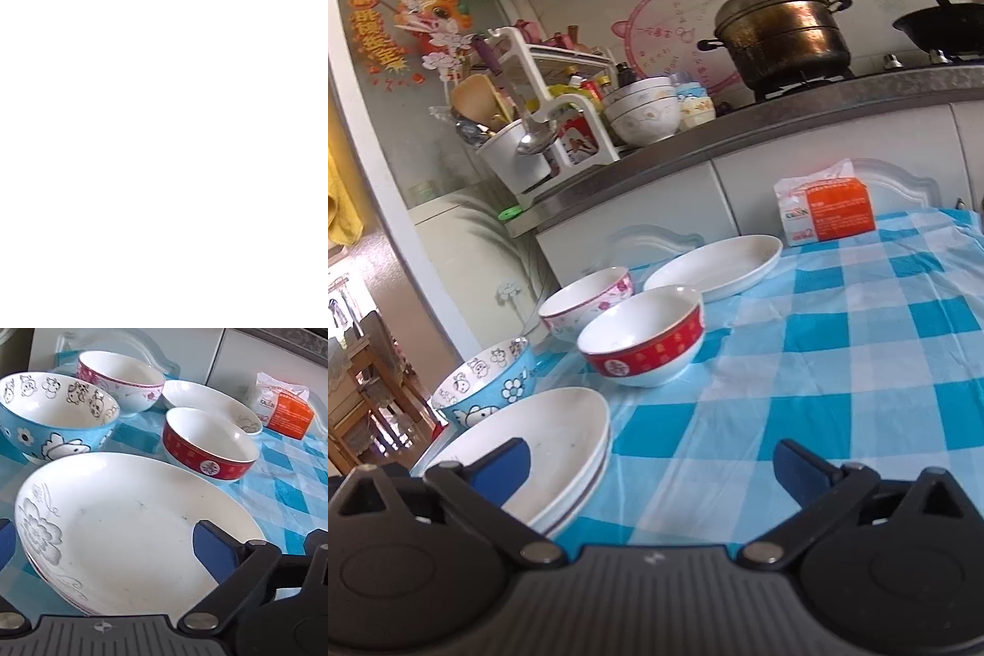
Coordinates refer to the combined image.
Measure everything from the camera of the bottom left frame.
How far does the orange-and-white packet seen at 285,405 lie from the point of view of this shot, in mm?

572 millimeters

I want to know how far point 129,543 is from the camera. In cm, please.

23.1 centimeters

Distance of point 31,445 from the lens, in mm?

248 millimeters

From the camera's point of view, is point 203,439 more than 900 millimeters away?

no

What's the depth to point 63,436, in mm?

244 millimeters

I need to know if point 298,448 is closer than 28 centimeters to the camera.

no

